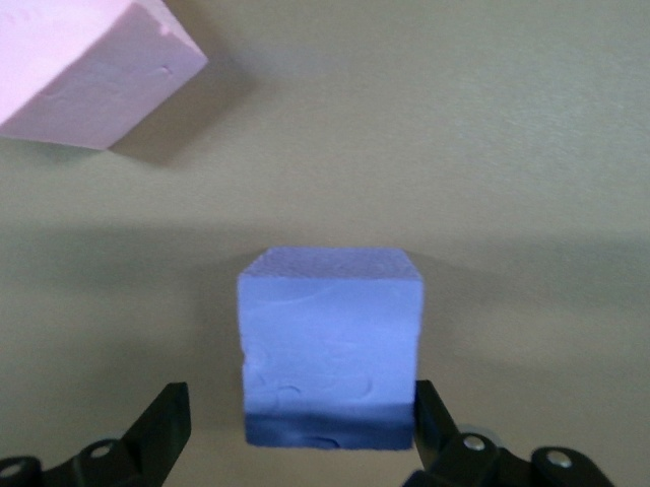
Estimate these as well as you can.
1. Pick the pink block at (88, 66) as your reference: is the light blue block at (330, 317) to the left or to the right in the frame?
right
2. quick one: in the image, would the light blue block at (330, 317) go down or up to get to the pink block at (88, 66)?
up
